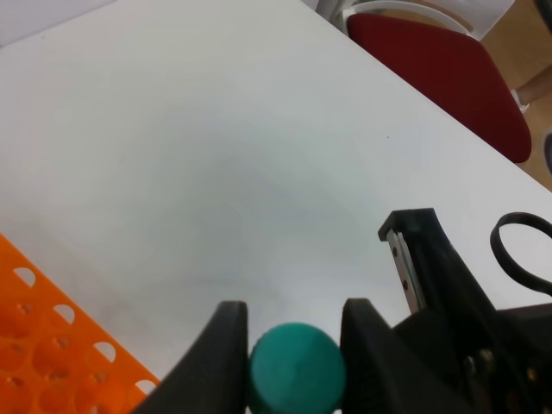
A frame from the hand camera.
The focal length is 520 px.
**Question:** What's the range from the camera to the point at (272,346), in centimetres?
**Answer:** Approximately 8.9 centimetres

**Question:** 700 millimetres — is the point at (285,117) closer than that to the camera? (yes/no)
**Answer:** Yes

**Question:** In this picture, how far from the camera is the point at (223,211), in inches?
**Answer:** Approximately 18.1 inches

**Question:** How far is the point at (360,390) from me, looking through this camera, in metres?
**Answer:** Approximately 0.102 metres

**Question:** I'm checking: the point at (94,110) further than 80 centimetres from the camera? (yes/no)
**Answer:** No

